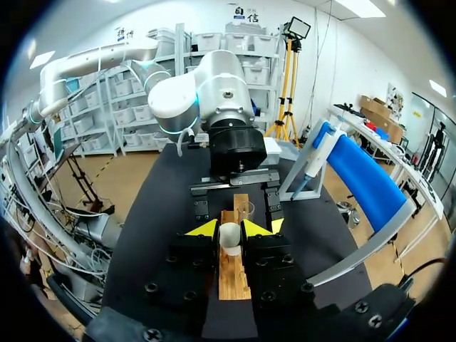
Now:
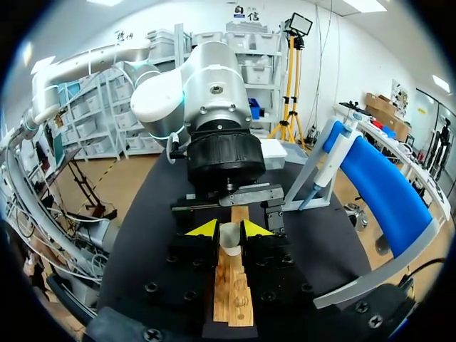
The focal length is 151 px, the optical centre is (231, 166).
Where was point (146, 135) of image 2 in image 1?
[144, 131]
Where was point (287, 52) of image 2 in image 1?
[284, 54]
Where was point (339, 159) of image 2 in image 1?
[325, 154]
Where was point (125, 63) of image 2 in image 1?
[133, 61]
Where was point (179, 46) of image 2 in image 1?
[180, 45]
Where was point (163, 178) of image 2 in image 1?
[167, 171]
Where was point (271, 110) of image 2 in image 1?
[267, 110]
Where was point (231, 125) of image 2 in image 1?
[239, 123]
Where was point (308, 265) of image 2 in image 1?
[301, 248]
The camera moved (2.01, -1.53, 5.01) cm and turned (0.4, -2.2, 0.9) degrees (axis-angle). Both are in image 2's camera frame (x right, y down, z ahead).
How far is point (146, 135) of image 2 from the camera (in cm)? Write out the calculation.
In image 1: (144, 131)
Lens distortion: too large to triangulate
Estimated depth ≈ 196.9 cm
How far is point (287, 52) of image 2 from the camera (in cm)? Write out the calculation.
In image 1: (284, 54)
Lens distortion: too large to triangulate
Estimated depth ≈ 124.7 cm
